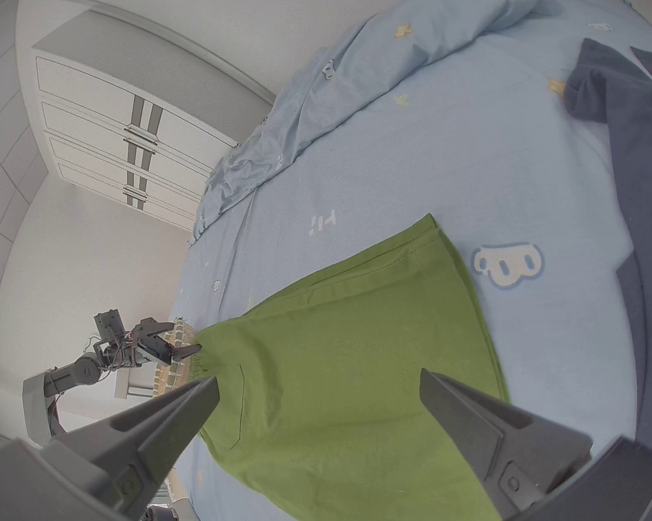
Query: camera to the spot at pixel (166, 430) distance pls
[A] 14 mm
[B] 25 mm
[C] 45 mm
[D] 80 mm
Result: [C] 45 mm
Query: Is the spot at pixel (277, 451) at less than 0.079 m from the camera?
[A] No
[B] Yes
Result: [A] No
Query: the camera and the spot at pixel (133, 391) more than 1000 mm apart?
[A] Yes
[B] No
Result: [A] Yes
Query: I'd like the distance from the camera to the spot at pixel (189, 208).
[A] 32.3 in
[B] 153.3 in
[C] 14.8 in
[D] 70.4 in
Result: [D] 70.4 in
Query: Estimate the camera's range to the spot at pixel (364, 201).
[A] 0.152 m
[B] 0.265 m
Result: [B] 0.265 m
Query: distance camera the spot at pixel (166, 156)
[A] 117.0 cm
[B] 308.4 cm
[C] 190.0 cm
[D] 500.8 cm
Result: [A] 117.0 cm
